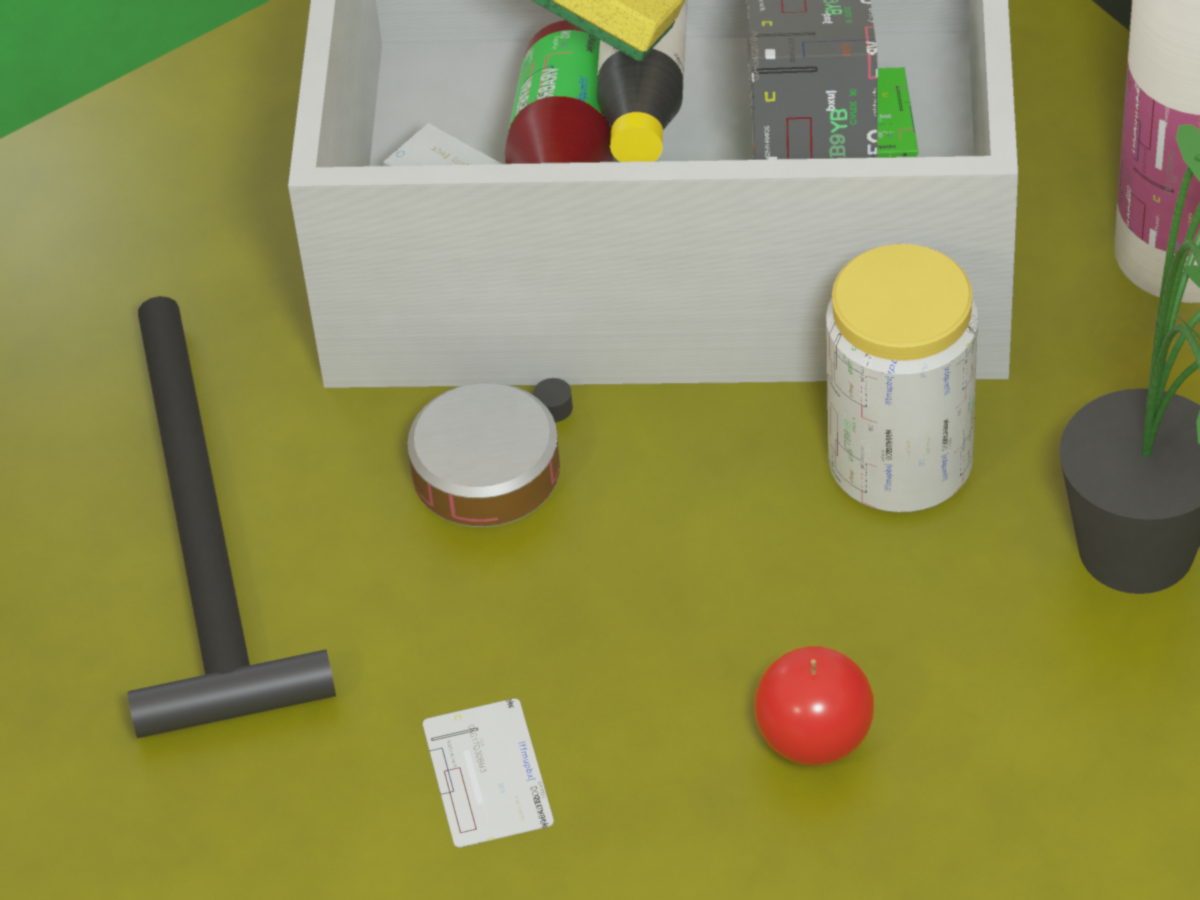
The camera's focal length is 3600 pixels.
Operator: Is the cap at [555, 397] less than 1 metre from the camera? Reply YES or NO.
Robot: NO
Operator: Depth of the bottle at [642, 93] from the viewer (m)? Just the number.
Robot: 2.09
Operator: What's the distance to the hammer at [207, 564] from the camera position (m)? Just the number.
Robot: 2.00
